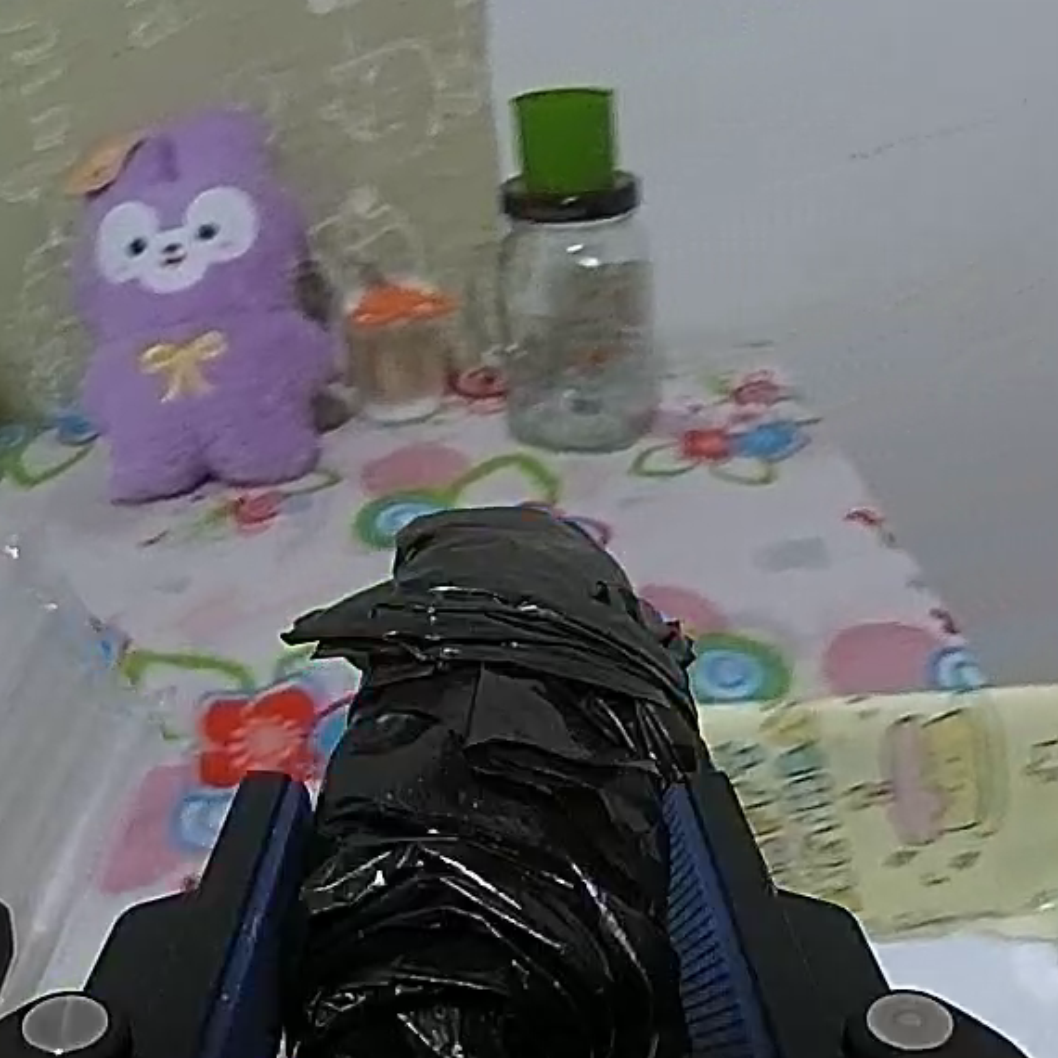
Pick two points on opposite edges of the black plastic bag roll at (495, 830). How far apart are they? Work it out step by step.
Real span ~ 3.4 cm
Endpoints: (316, 830), (661, 830)
Apparent span = 661 - 316 = 345 px
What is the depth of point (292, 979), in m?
0.10
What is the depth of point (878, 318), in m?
0.75
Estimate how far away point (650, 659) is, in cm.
13.6
